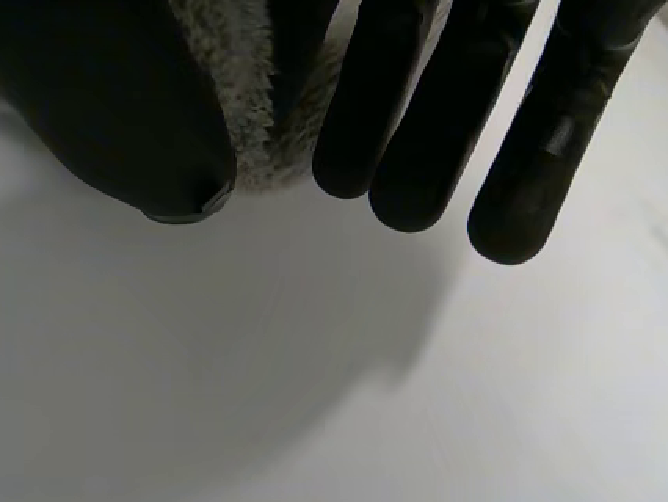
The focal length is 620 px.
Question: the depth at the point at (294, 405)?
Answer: 13.3cm

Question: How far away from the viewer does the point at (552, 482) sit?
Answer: 15.6cm

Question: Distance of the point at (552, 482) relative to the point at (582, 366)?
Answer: 4.5cm

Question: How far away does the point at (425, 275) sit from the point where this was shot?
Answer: 17.4cm

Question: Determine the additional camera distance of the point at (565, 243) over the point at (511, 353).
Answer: 4.6cm

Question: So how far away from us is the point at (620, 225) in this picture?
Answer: 25.5cm

